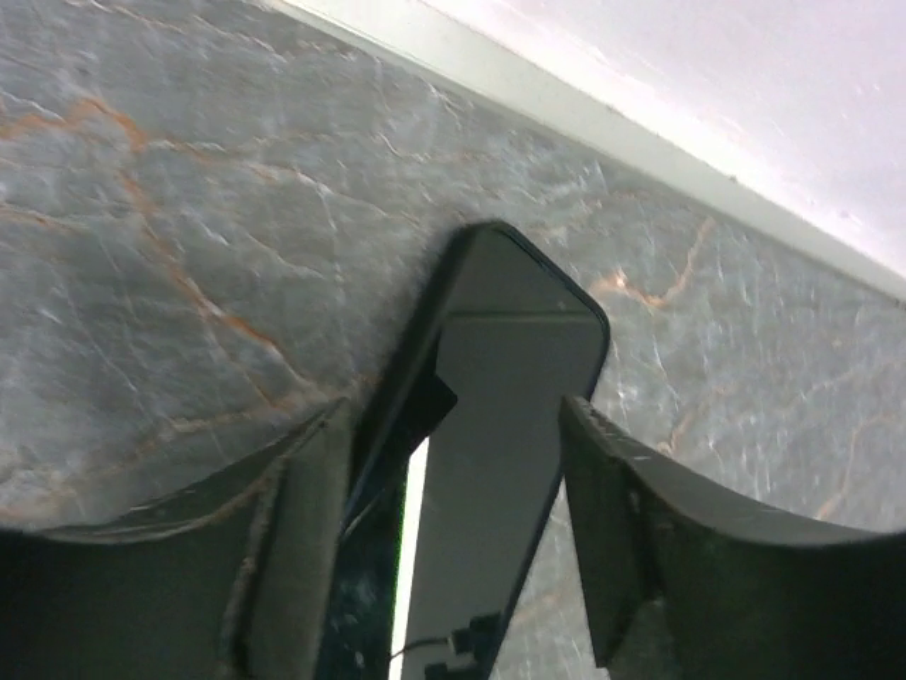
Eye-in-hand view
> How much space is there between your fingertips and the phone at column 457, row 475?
The distance from the fingertips to the phone at column 457, row 475 is 0.04 metres.
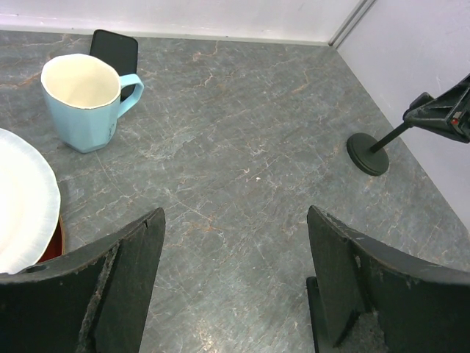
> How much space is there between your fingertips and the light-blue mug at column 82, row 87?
The distance from the fingertips to the light-blue mug at column 82, row 87 is 0.32 metres.
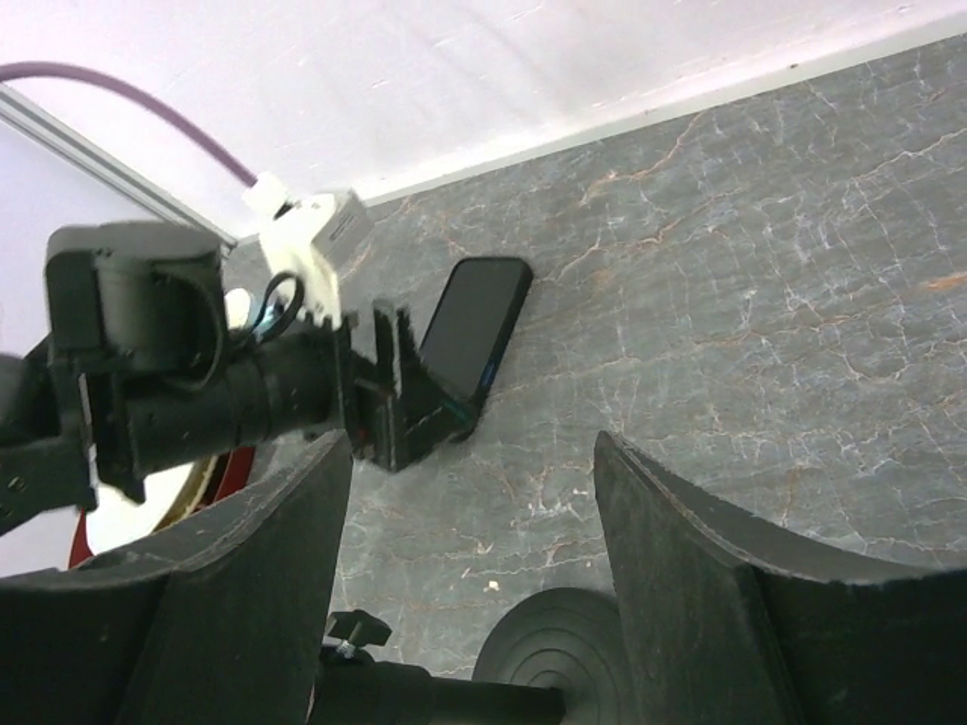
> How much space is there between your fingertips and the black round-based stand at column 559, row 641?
The distance from the fingertips to the black round-based stand at column 559, row 641 is 0.19 metres.
